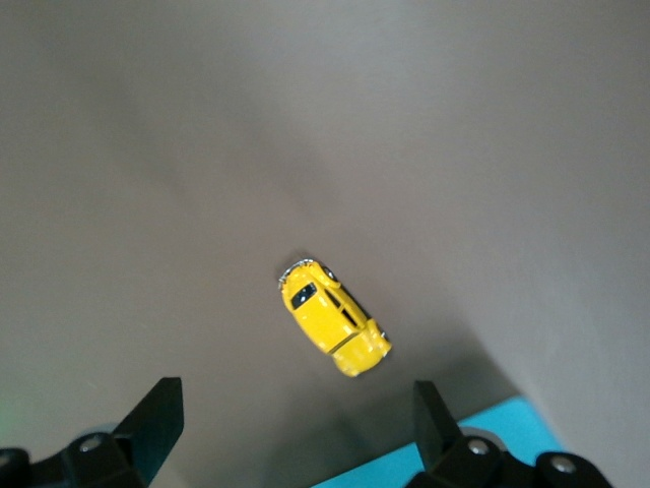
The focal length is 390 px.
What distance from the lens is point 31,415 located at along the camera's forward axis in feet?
1.383

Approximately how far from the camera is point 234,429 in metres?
0.383

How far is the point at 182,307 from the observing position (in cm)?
36.9

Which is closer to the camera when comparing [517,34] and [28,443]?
[517,34]

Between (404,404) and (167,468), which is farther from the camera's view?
(167,468)

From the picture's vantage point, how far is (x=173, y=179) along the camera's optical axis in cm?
34.7

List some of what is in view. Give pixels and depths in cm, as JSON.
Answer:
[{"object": "teal bin", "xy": [523, 429], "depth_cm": 32.7}, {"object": "car", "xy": [334, 318], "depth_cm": 31.3}]

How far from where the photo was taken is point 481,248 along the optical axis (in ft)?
1.036

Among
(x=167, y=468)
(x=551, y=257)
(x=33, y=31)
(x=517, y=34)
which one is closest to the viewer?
(x=517, y=34)

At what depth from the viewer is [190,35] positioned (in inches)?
12.72

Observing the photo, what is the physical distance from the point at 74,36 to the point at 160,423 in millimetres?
359

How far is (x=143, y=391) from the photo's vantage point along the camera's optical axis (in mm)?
392

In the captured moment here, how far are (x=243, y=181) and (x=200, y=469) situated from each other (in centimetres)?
29.5

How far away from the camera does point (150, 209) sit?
356 mm

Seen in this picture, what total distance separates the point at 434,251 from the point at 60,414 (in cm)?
42.2

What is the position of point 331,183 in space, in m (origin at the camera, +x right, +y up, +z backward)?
(0.003, 0.051, -0.326)

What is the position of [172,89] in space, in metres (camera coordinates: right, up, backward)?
(-0.133, 0.133, -0.333)

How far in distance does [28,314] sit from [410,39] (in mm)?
446
